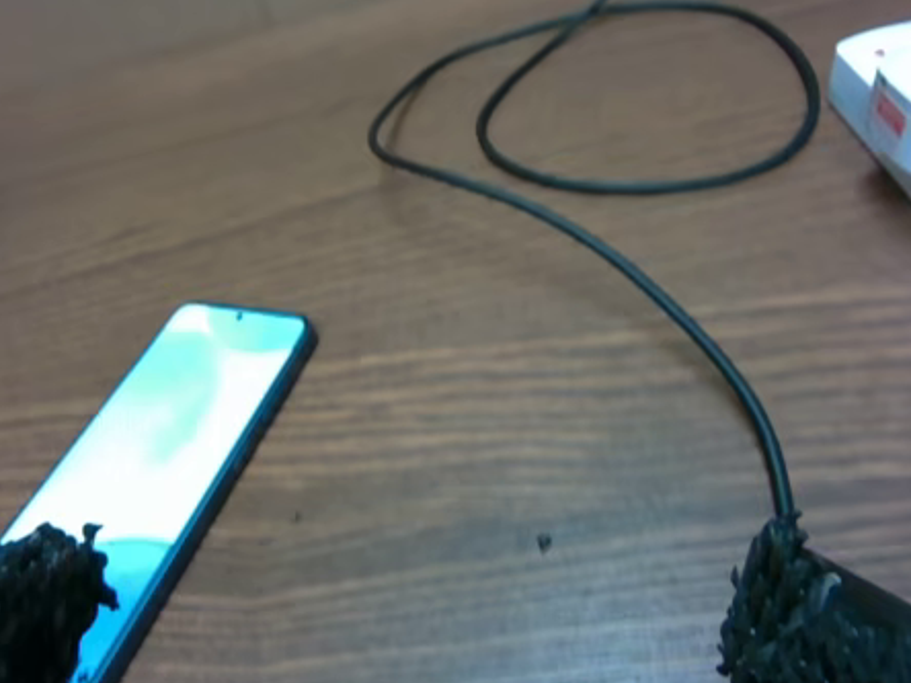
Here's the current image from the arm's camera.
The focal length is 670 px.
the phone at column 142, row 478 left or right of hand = Left.
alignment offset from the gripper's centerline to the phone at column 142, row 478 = 10.2 centimeters to the left; 8.2 centimeters down.
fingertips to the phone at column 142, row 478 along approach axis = 12.4 centimeters.
